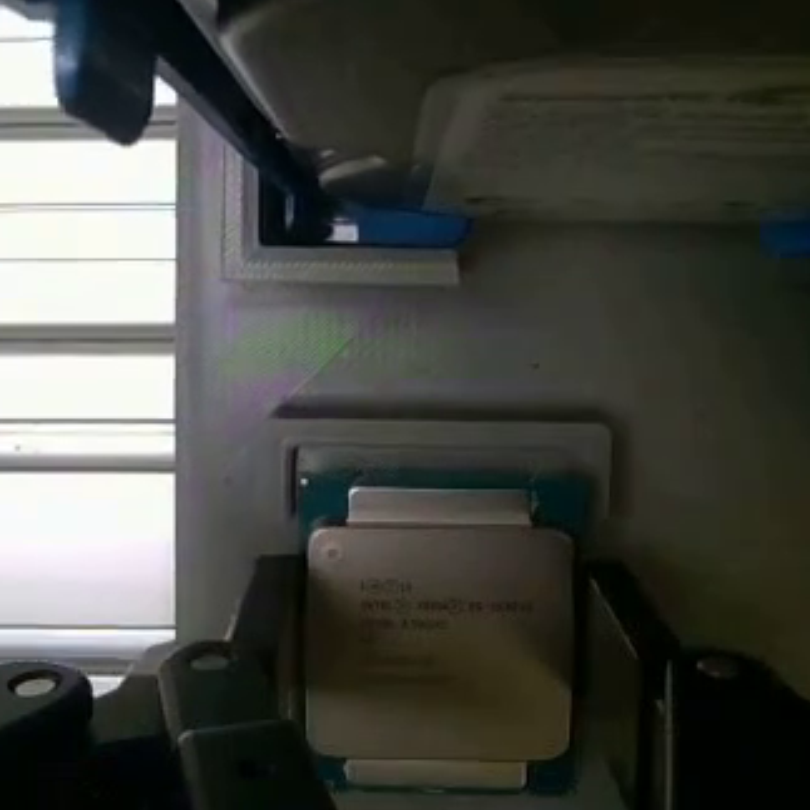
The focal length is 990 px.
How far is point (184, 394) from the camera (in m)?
0.18
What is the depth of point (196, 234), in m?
0.17
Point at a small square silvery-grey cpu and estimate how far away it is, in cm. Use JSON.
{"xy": [440, 630], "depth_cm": 14.1}
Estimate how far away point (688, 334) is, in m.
0.17
